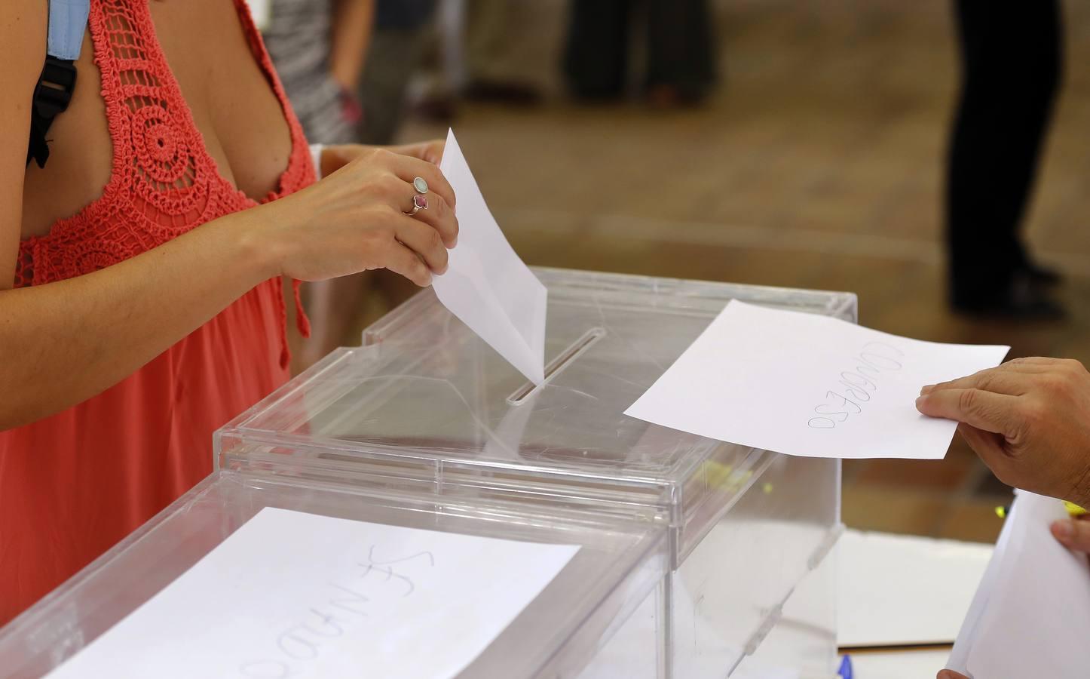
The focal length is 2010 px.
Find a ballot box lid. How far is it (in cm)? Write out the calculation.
Pixel: (517, 422)
Edge pixels: (216, 434), (852, 321)
Size in pixels = √((852 − 216)² + (434 − 321)²) = 646 px
Actual size ≈ 48.3 cm
Distance = focal length × actual size ÷ size in pixels = 2010 × 48.3 ÷ 646 = 150.3 cm
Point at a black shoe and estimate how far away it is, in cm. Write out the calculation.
Pixel: (1014, 303)
Edge pixels: (953, 305), (1058, 302)
Size in pixels = √((1058 − 953)² + (305 − 302)²) = 105 px
Actual size ≈ 21.5 cm
Distance = focal length × actual size ÷ size in pixels = 2010 × 21.5 ÷ 105 = 411.6 cm
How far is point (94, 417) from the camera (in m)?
1.584
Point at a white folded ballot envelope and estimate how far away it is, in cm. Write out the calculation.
Pixel: (491, 278)
Edge pixels: (448, 132), (535, 383)
Size in pixels = √((535 − 448)² + (383 − 132)²) = 266 px
Actual size ≈ 20.6 cm
Distance = focal length × actual size ÷ size in pixels = 2010 × 20.6 ÷ 266 = 155.7 cm
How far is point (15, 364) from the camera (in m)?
1.394
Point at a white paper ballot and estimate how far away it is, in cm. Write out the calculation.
Pixel: (809, 385)
Edge pixels: (655, 382), (1002, 359)
Size in pixels = √((1002 − 655)² + (382 − 359)²) = 348 px
Actual size ≈ 26.5 cm
Distance = focal length × actual size ÷ size in pixels = 2010 × 26.5 ÷ 348 = 153.1 cm
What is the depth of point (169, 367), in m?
1.610
